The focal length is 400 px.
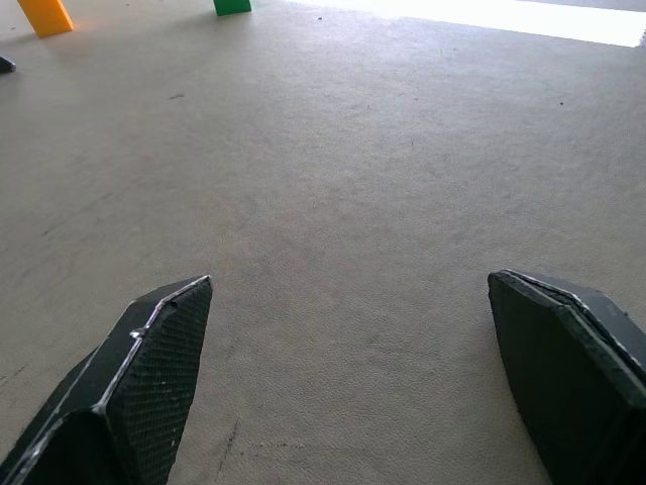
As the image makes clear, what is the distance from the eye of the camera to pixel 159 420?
7.0cm

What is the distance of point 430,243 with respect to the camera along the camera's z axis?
0.122 metres

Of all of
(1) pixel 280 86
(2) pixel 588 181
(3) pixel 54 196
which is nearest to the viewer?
(2) pixel 588 181

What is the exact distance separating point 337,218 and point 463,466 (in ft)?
0.260

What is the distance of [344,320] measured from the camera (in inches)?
4.21

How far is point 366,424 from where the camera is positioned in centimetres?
8.8

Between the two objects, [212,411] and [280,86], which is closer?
[212,411]

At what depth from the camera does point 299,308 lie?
0.365ft

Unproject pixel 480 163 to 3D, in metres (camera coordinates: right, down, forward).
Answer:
(0.062, -0.029, 0.147)

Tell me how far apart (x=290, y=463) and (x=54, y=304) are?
0.088 m

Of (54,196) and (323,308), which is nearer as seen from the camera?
(323,308)

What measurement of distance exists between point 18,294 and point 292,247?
0.291 feet

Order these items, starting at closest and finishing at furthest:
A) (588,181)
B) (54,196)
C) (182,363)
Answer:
1. (182,363)
2. (588,181)
3. (54,196)

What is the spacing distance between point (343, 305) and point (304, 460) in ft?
0.131

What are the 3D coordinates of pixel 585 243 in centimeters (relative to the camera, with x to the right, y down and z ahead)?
(7.9, 0.1, 11.4)

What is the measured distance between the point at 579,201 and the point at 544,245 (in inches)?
0.98

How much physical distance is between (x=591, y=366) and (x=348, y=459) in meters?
0.049

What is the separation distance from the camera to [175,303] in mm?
80

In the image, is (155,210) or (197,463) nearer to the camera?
(197,463)

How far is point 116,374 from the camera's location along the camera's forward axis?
60 millimetres

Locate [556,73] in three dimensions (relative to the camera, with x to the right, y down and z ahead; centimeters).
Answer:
(11.8, -8.1, 19.2)

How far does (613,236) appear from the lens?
114 mm

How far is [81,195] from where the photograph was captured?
163 mm
